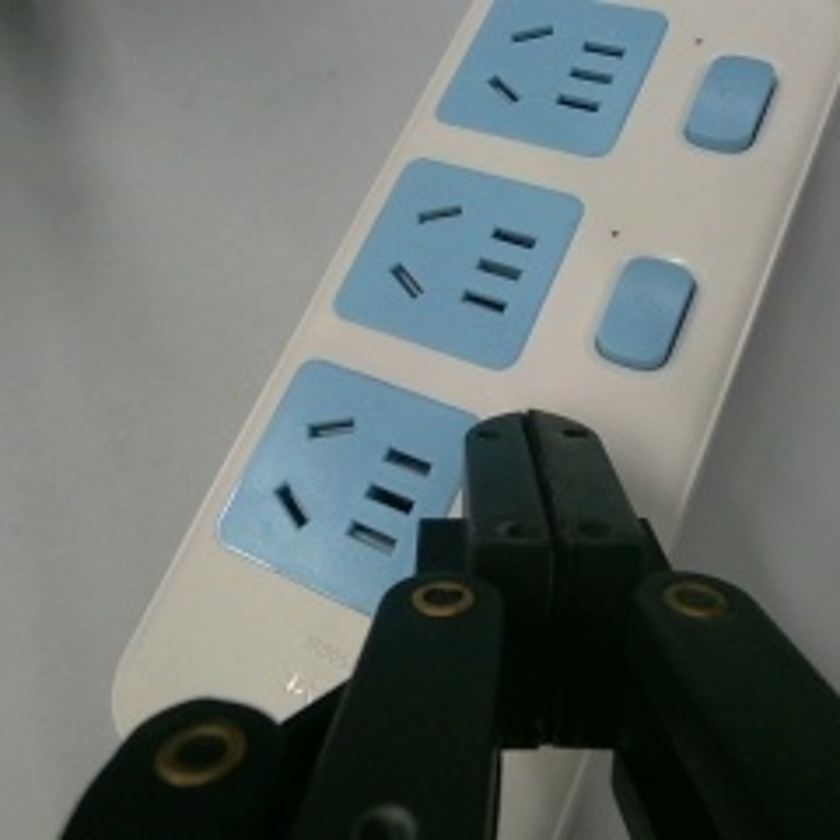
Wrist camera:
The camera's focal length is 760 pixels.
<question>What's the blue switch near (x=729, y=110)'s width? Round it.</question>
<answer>Looks like 1 cm.</answer>
